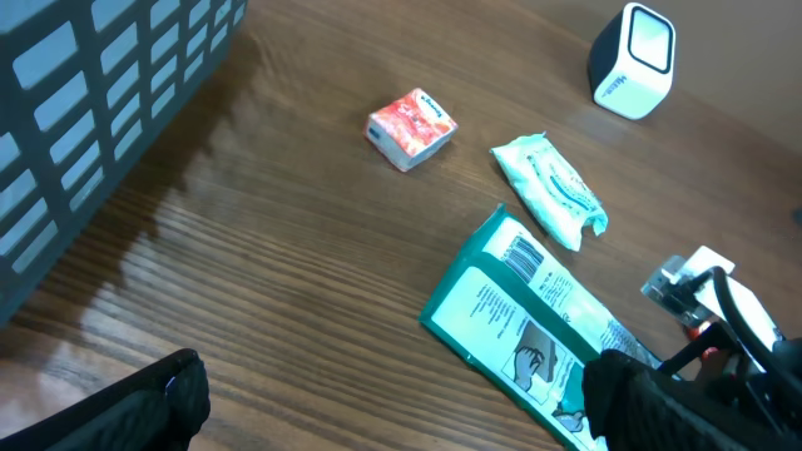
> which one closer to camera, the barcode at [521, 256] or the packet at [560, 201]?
The barcode
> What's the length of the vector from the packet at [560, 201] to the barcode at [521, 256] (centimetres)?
10.0 centimetres
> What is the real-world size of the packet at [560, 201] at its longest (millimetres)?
106 millimetres
